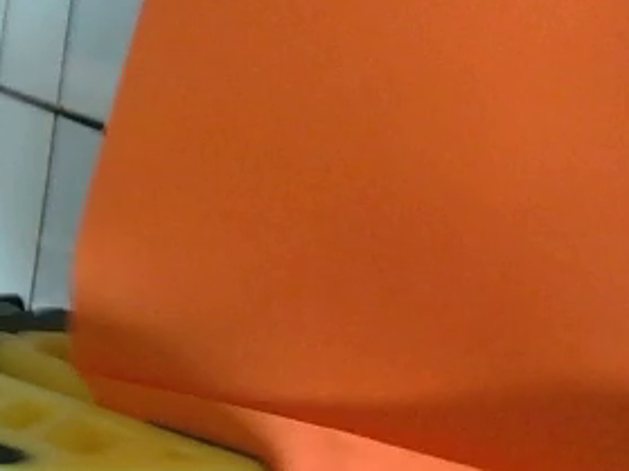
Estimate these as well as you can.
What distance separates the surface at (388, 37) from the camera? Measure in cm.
It's about 15.9 centimeters away.
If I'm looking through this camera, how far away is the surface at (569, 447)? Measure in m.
Somewhere near 0.130 meters.
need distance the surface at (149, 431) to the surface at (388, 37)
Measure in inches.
Just about 3.1 inches.
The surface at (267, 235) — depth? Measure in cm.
I'd estimate 15.4 centimeters.
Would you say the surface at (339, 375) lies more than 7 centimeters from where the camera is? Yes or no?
yes
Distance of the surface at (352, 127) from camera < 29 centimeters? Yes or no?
yes
